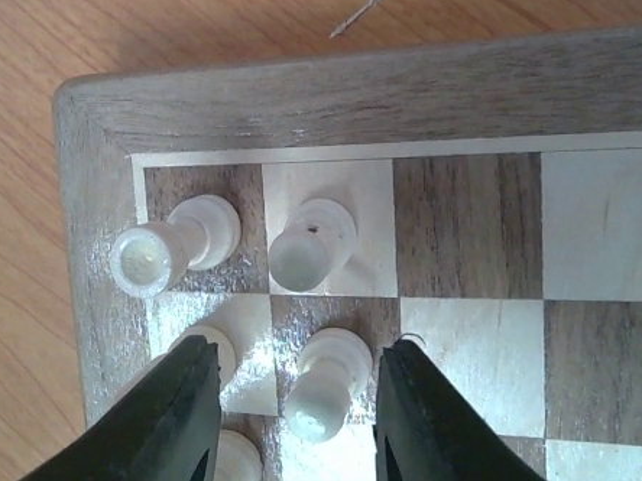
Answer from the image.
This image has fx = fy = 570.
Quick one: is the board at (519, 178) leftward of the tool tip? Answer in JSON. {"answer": false}
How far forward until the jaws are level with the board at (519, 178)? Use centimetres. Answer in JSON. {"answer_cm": 3.2}
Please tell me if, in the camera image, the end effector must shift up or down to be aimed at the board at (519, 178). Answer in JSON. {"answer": "up"}
